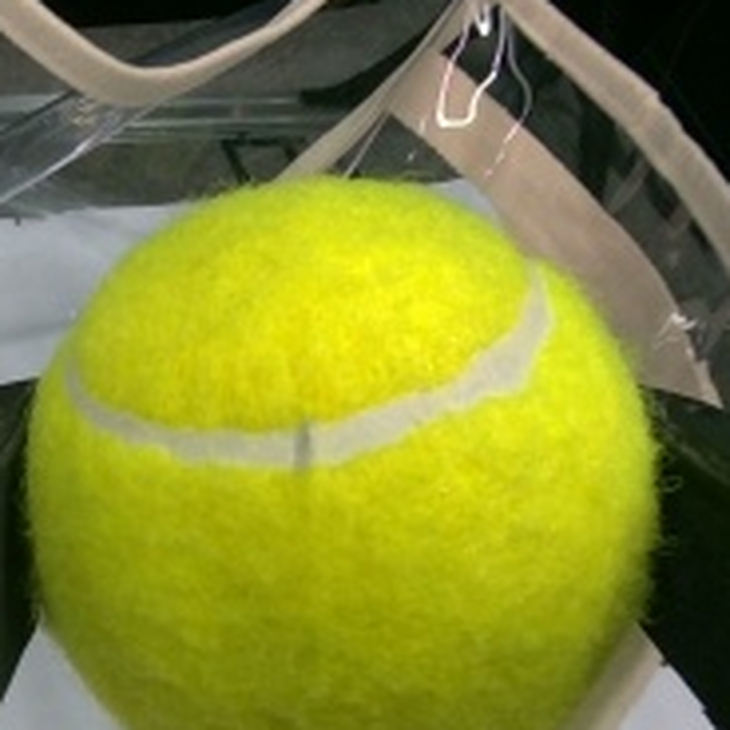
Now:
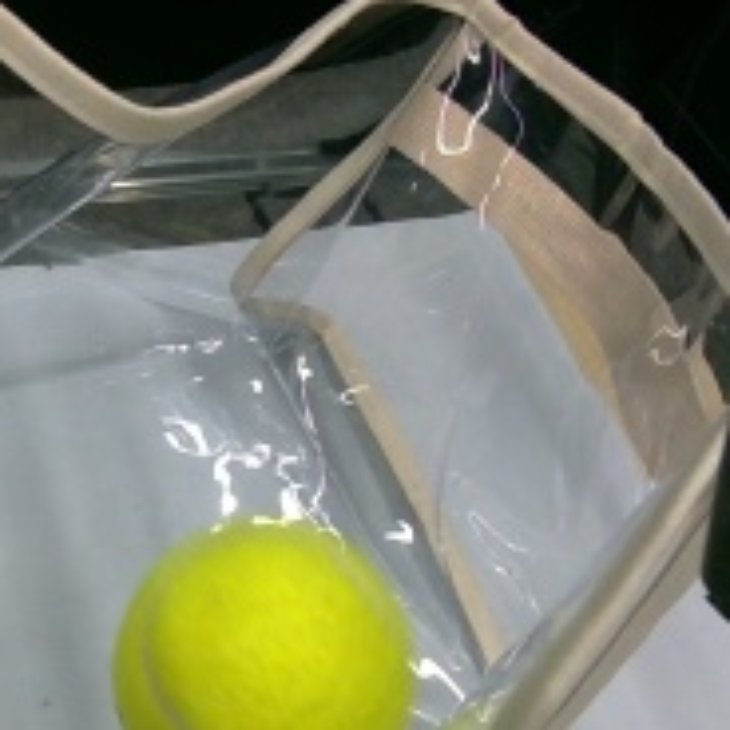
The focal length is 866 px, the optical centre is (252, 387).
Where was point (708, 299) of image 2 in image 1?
[724, 302]
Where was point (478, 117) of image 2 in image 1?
[483, 87]
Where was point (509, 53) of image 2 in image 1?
[521, 20]
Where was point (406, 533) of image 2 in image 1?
hidden
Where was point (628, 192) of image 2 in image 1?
[640, 178]
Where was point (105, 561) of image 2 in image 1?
hidden
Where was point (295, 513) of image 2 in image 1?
hidden
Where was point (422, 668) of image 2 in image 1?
hidden
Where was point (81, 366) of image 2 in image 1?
[50, 330]
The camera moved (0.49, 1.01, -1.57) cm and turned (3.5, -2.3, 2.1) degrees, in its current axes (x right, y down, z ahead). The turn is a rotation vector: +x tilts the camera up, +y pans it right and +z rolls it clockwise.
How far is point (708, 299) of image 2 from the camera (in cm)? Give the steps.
Match in image 1: (724, 302)
Lens distortion: small
Corrected for the turn = (724, 302) rotated by (-3.5, 2.3, -2.1) degrees = (765, 336)
Parallax in x = 765 − 708 = 57 px
Pixels from centre = 765 − 252 = 513 px
Depth = (focal length × move right − pixels from centre × move ahead) / parallax = (866 × 0.49 − 513 × (-1.57)) / 57 = (424.34 − (-805.41)) / 57 = 1229.75 / 57 = 21.6 cm
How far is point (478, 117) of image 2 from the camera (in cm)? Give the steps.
Match in image 1: (483, 87)
Lens distortion: small
Corrected for the turn = (483, 87) rotated by (-3.5, 2.3, -2.1) degrees = (506, 133)
Parallax in x = 506 − 478 = 28 px
Pixels from centre = 506 − 252 = 254 px
Depth = (focal length × move right − pixels from centre × move ahead) / parallax = (866 × 0.49 − 254 × (-1.57)) / 28 = (424.34 − (-398.78)) / 28 = 823.12 / 28 = 29.4 cm
